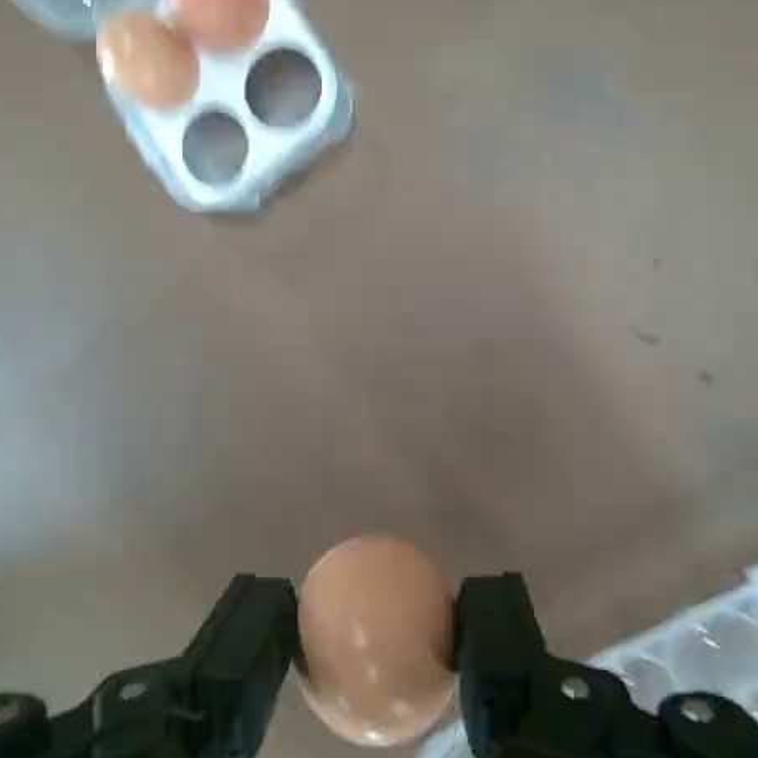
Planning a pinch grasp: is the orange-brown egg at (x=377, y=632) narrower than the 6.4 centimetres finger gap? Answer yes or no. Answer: yes
